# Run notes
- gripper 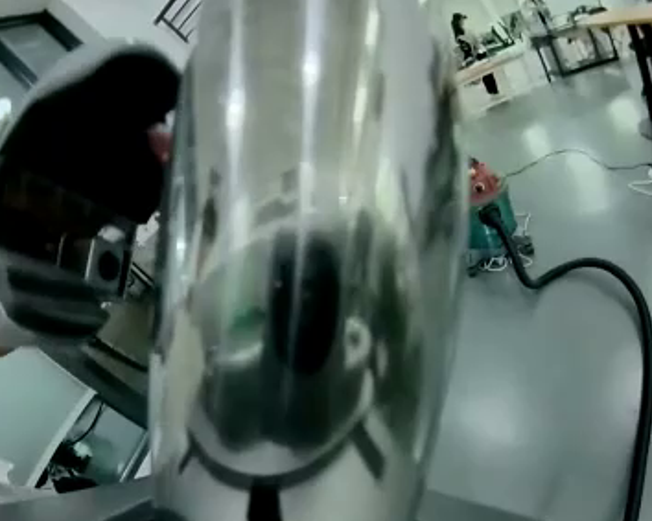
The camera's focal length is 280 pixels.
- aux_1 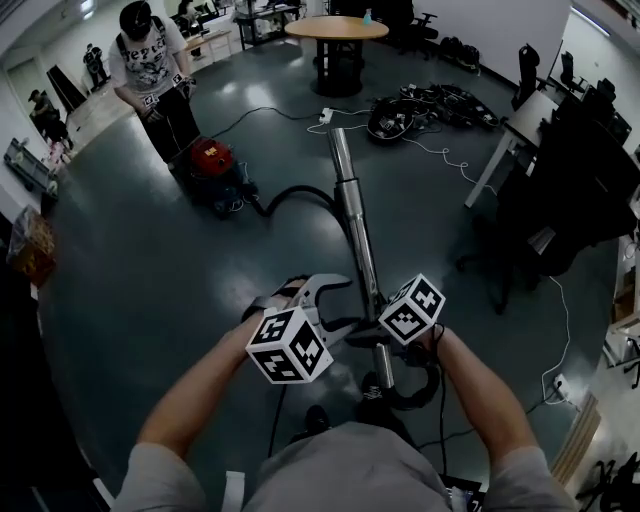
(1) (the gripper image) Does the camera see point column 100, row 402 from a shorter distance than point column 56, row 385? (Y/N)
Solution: N
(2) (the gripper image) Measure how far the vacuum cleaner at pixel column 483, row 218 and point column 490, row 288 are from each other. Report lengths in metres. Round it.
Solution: 0.3 meters
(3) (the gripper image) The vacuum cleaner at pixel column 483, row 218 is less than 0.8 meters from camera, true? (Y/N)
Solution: N
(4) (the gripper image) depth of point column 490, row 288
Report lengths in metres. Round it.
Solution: 1.3 meters
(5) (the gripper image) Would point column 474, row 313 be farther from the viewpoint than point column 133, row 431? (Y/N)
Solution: N
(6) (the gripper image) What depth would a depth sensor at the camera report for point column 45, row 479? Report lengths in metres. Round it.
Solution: 0.9 meters
